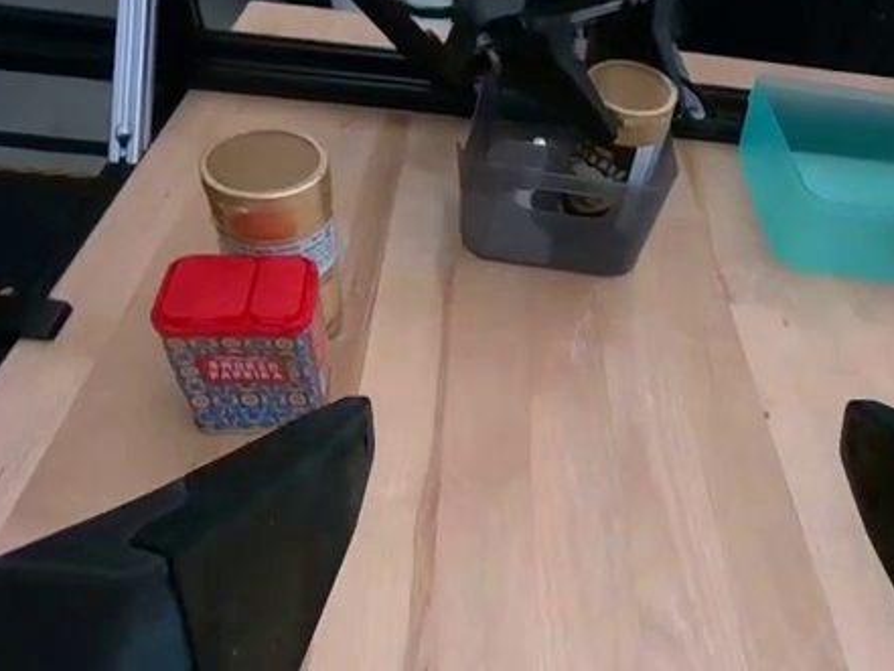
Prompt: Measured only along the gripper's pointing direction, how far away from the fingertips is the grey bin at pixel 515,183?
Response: 304 millimetres

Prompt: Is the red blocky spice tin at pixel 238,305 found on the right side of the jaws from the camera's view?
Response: nope

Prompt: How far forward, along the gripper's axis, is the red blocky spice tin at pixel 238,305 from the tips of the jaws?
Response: 172 millimetres

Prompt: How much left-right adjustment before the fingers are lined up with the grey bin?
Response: 28 millimetres to the left

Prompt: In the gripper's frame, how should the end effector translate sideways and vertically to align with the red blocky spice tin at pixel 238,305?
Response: 144 millimetres to the left, 43 millimetres down

